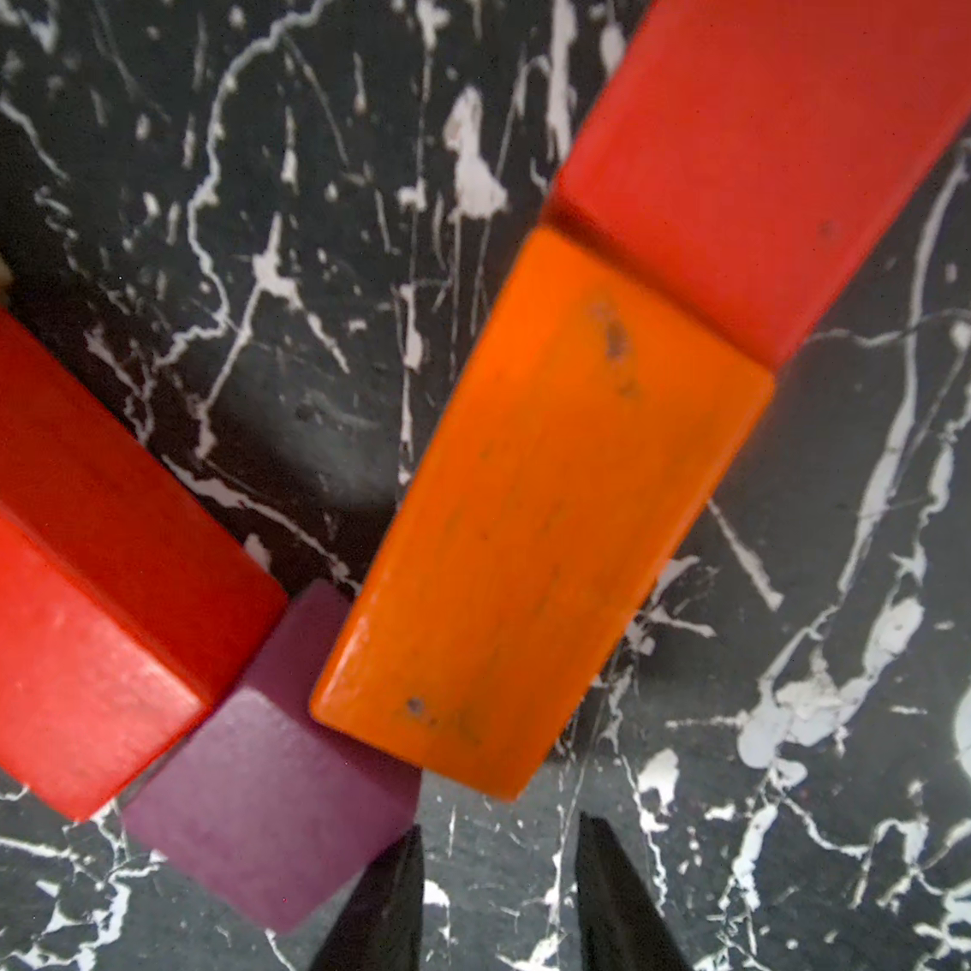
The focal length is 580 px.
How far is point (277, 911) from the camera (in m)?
0.080
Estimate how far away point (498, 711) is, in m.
0.071
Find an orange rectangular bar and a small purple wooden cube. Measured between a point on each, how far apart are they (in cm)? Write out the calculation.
Orange rectangular bar: pixel (533, 534), depth ≈ 6.4 cm
Small purple wooden cube: pixel (276, 801), depth ≈ 7.5 cm
Difference in the image plane ≈ 4.6 cm
Depth difference = 7.5 - 6.4 = 1.1 cm
Total distance = sqrt(difference in the image plane^2 + depth difference^2) = sqrt(4.6^2 + 1.1^2) = 4.7 cm
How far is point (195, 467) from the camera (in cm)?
9.3
